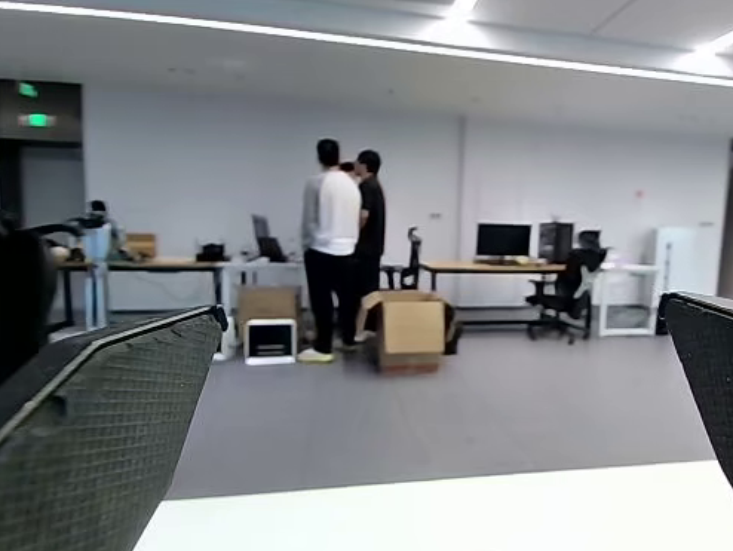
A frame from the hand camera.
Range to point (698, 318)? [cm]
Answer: The range from the camera to point (698, 318) is 8 centimeters.
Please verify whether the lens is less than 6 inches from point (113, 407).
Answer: yes
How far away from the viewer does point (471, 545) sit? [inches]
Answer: The z-distance from the camera to point (471, 545) is 14 inches.
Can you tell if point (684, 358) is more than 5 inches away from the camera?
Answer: no
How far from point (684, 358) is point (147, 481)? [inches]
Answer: As the crow flies, point (147, 481) to point (684, 358) is 4 inches.
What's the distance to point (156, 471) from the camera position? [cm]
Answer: Point (156, 471) sits 8 centimeters from the camera.
